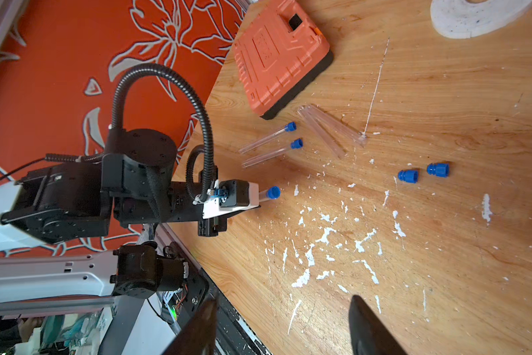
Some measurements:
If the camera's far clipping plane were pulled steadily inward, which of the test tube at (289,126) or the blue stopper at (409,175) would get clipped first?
the test tube

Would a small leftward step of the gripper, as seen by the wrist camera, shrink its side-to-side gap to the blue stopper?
no

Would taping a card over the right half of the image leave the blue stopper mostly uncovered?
no

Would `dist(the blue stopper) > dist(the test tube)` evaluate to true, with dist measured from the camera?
no

